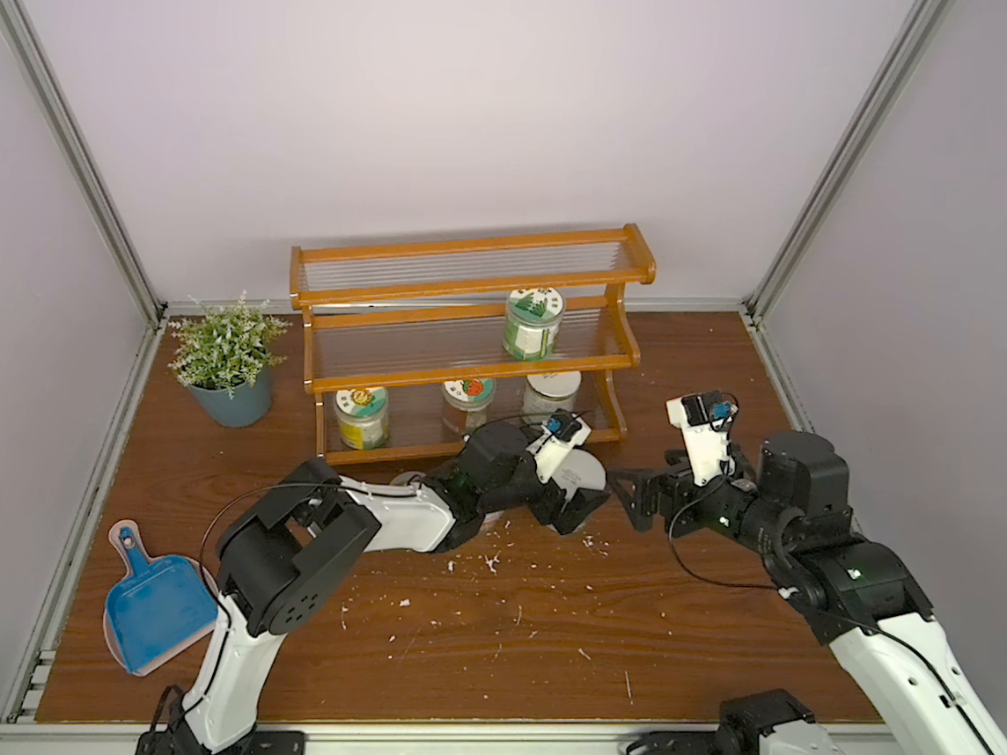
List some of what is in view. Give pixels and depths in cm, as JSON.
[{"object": "green tree lid jar", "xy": [531, 326], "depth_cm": 90.4}, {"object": "potted green plant", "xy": [225, 357], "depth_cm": 96.5}]
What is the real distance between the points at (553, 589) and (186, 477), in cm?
58.4
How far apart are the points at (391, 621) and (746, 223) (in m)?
0.884
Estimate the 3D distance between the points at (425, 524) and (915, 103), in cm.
89.1
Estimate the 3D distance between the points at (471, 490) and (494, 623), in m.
0.228
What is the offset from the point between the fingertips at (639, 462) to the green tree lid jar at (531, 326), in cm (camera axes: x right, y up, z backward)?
-9.9, 16.9, -15.8
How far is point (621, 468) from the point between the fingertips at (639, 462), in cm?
6.3
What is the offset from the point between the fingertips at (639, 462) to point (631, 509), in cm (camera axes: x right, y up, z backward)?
-3.2, -3.9, 6.7
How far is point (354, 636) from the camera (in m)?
0.849
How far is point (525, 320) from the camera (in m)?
0.902
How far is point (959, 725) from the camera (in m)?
0.433
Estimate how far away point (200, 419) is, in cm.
107.1
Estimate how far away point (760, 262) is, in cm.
118.2
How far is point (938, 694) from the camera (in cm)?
44.6
